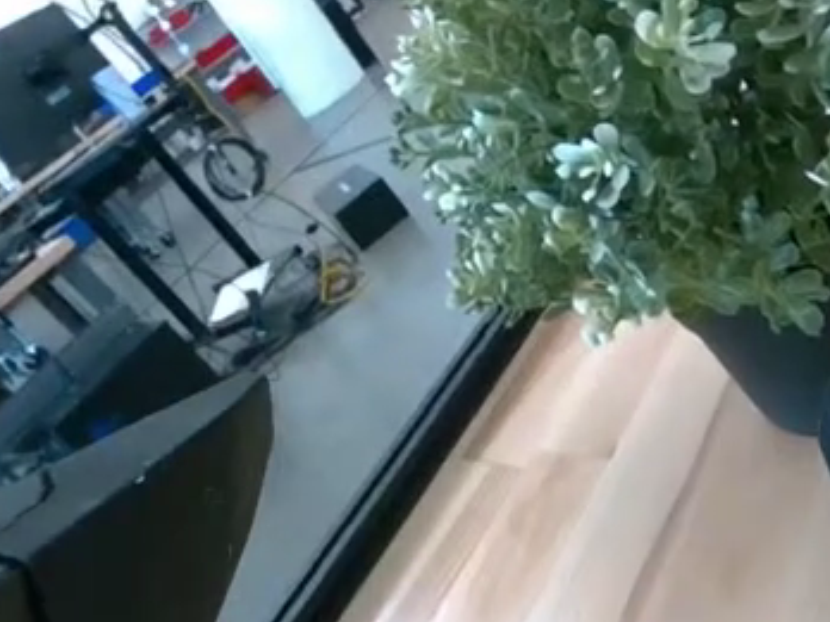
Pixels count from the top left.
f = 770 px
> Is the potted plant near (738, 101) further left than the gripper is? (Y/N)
N
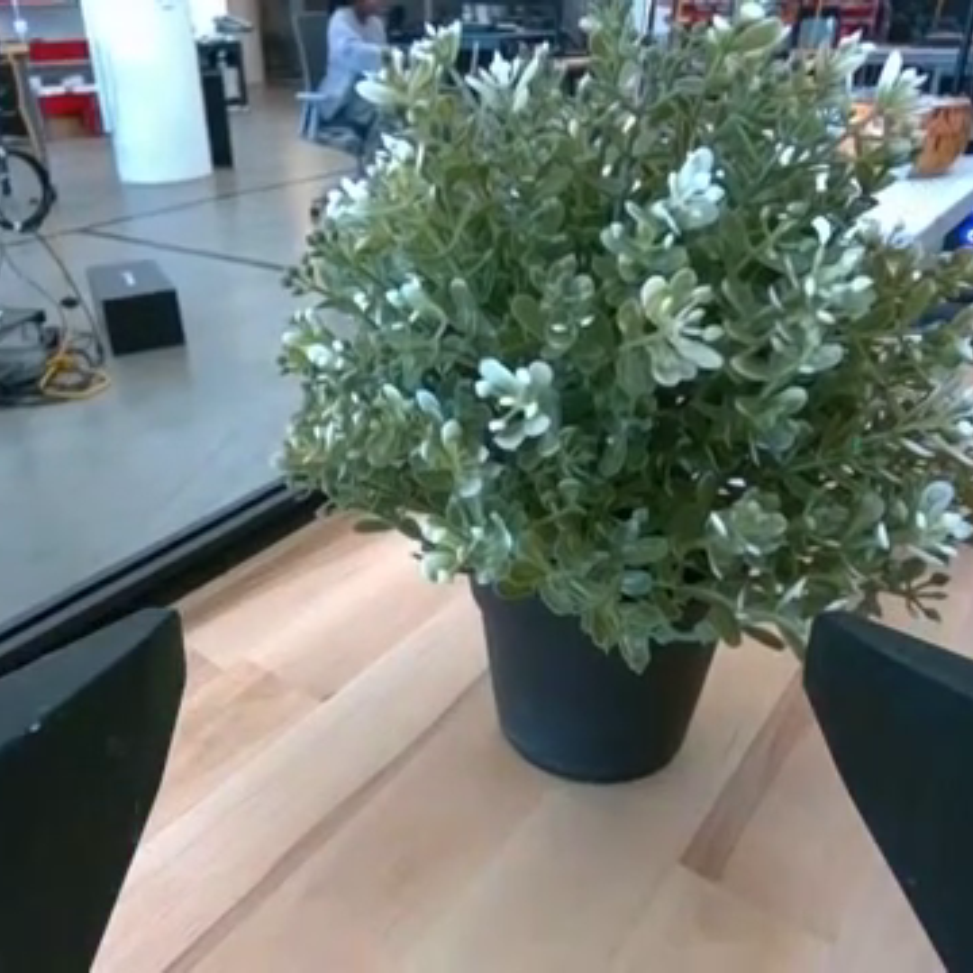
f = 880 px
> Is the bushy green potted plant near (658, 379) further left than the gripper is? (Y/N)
N
